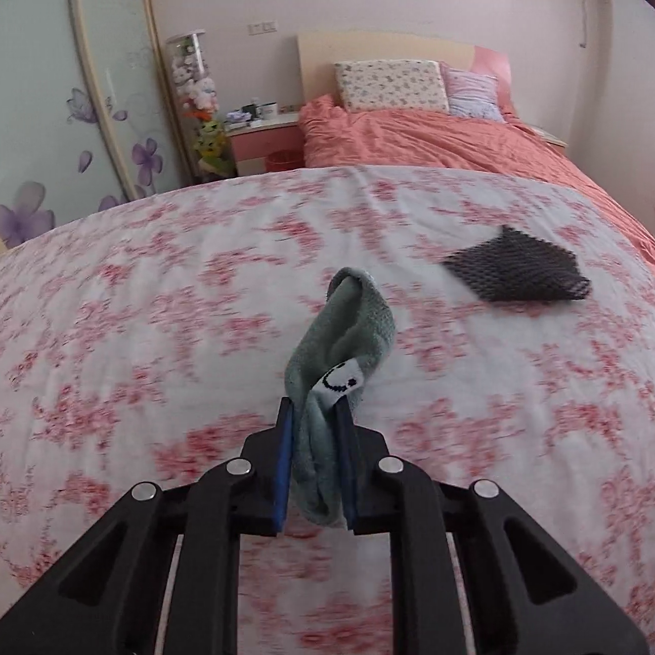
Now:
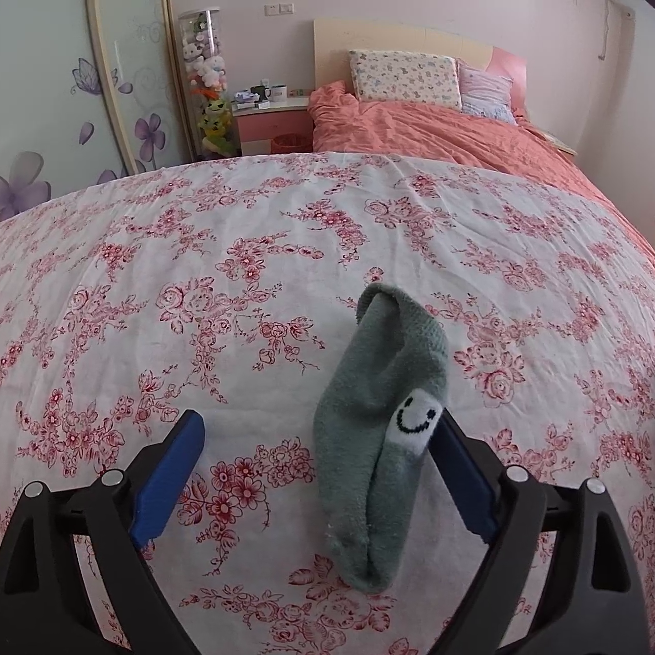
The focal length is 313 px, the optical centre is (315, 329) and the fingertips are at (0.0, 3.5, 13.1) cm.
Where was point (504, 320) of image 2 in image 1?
[448, 302]
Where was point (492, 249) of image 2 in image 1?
[443, 241]
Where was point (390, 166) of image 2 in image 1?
[354, 176]
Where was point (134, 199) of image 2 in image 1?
[130, 224]
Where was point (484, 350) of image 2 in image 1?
[425, 330]
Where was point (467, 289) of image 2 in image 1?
[413, 278]
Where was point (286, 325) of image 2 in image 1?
[250, 320]
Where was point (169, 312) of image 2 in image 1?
[157, 316]
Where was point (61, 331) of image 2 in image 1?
[71, 337]
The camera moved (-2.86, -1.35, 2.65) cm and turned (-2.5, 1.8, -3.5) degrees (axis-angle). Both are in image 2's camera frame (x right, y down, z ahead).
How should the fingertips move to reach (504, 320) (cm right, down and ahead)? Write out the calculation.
In image 1: (448, 302)
Lens distortion: too large to triangulate
Depth ~ 14.7 cm
Right of the camera ~ 10.2 cm
Down from the camera ~ -0.5 cm
From the fingertips = (right, down, depth) - fingertips = (10.2, -0.5, 14.7) - (0.0, 3.5, 13.1) = (10.2, -4.0, 1.6) cm
Between the fingers? no
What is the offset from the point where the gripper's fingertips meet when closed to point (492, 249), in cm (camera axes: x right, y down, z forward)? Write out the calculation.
In image 1: (443, 241)
Lens distortion: too large to triangulate
Depth ~ 18.4 cm
Right of the camera ~ 12.1 cm
Down from the camera ~ -5.5 cm
From the fingertips = (right, down, depth) - fingertips = (12.1, -5.5, 18.4) - (0.0, 3.5, 13.1) = (12.1, -9.0, 5.3) cm
Between the fingers? no
